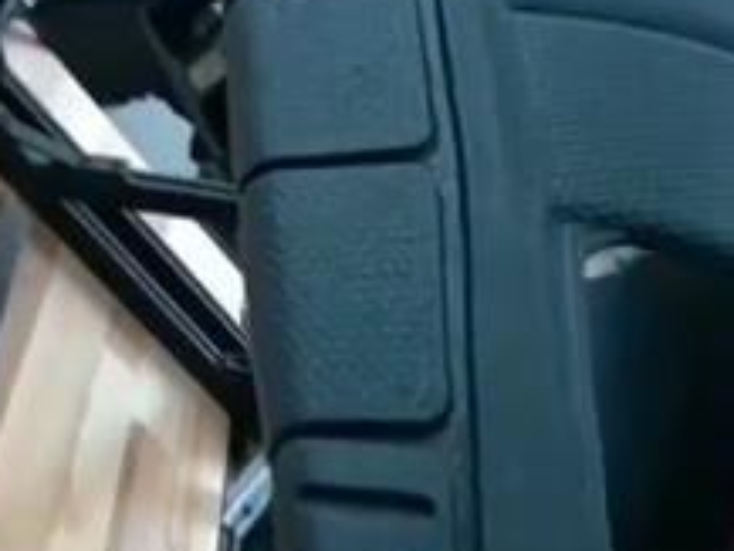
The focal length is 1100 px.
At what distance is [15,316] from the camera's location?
0.630 metres

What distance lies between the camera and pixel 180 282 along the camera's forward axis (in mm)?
807

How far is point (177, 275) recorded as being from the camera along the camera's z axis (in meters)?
0.805

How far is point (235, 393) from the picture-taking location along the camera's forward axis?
79.9 cm

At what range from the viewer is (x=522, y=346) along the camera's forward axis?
6.7 cm

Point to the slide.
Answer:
[485,299]

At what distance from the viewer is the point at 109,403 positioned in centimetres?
67.2

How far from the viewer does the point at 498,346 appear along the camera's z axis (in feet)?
0.220

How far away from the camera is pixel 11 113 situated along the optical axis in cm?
68.7
